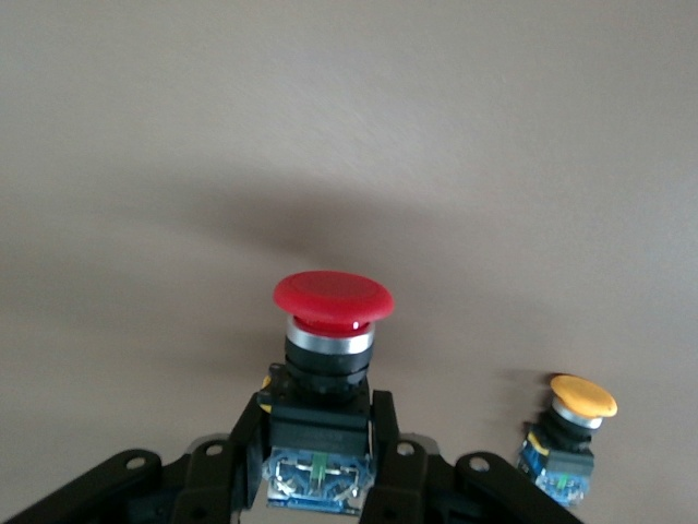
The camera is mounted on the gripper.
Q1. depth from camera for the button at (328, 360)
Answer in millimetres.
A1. From where the picture was taken, the button at (328, 360) is about 138 mm away.

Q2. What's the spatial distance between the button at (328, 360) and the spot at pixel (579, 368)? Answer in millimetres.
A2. A straight line from the button at (328, 360) to the spot at pixel (579, 368) would be 220 mm long.

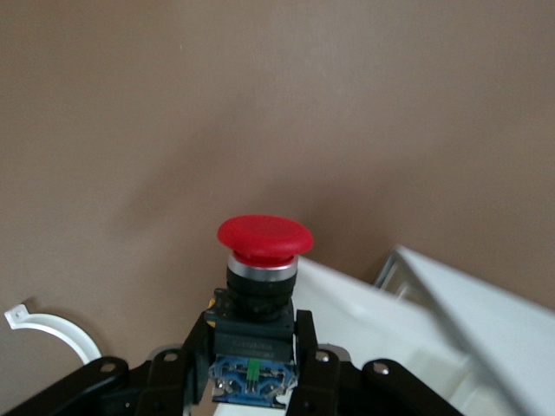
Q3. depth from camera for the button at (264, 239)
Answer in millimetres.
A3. From where the picture was taken, the button at (264, 239) is about 138 mm away.

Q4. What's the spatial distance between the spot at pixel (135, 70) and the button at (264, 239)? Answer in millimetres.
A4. A straight line from the spot at pixel (135, 70) to the button at (264, 239) would be 332 mm long.

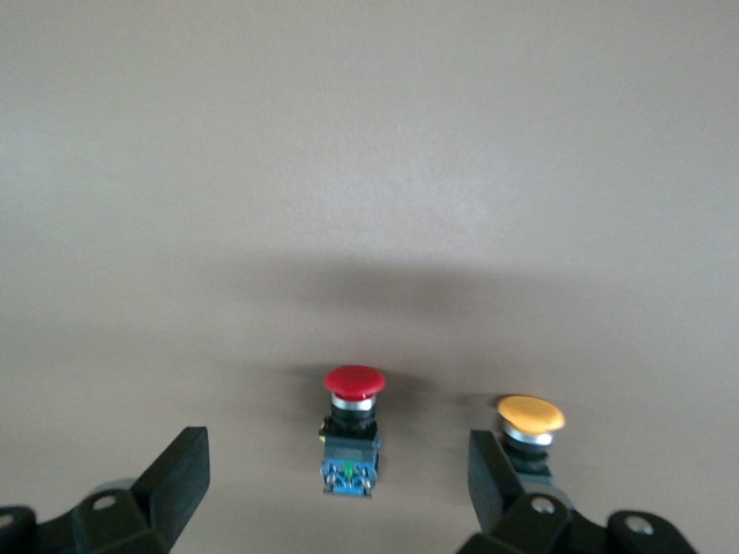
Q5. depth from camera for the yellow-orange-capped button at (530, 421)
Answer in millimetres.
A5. From where the picture was taken, the yellow-orange-capped button at (530, 421) is about 271 mm away.

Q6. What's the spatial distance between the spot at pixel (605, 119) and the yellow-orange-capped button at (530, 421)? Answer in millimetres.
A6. A straight line from the spot at pixel (605, 119) to the yellow-orange-capped button at (530, 421) would be 192 mm long.

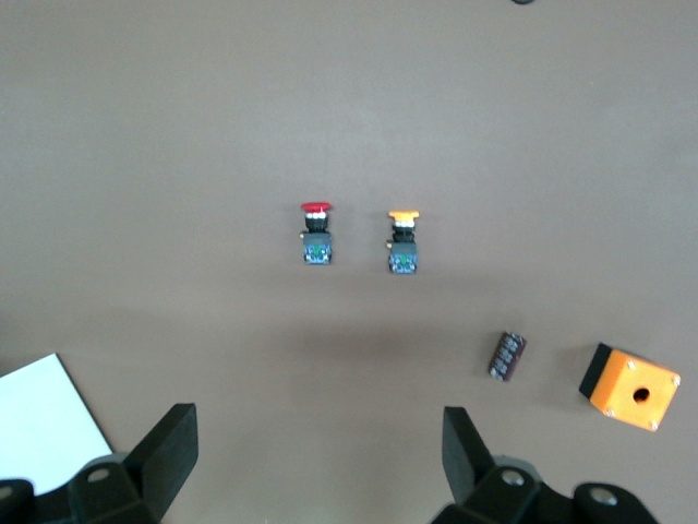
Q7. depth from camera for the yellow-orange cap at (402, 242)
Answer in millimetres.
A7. From where the picture was taken, the yellow-orange cap at (402, 242) is about 539 mm away.

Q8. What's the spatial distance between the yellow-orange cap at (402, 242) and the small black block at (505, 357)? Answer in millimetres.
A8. A straight line from the yellow-orange cap at (402, 242) to the small black block at (505, 357) would be 207 mm long.

